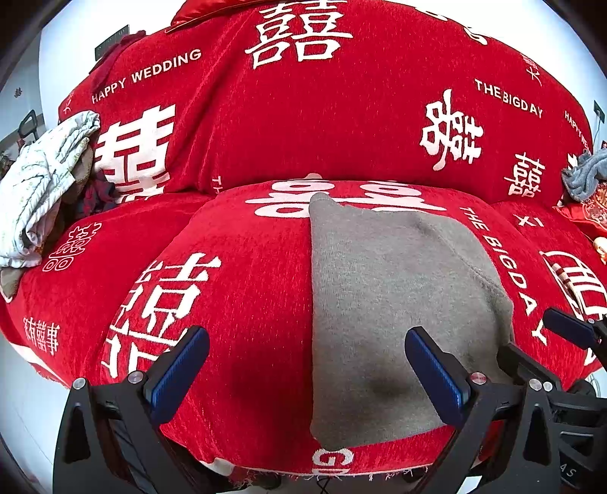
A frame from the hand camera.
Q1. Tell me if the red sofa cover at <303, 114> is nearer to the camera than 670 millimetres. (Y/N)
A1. Y

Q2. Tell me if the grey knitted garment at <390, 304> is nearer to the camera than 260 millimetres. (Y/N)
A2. Y

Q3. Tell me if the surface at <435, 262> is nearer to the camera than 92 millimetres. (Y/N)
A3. N

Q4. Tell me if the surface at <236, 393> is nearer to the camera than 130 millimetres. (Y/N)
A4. N

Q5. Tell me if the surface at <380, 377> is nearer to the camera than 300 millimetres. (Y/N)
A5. Y

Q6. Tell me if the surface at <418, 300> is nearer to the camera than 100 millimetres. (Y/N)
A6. N

